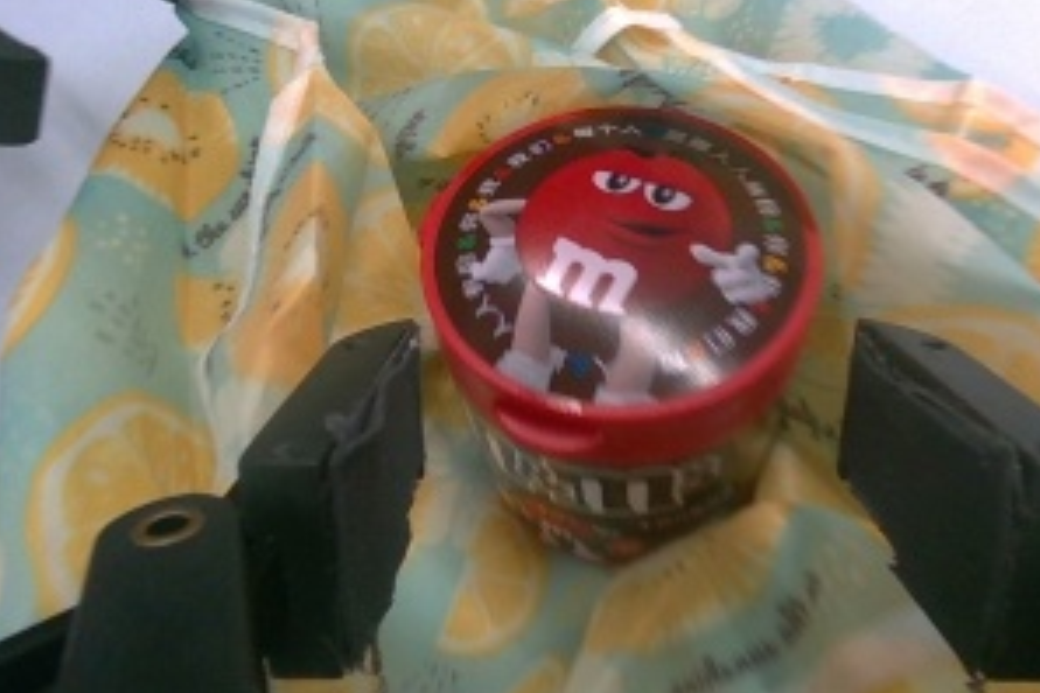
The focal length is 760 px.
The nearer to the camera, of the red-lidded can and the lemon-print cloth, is the red-lidded can.
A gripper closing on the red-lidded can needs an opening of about 6.0 cm.
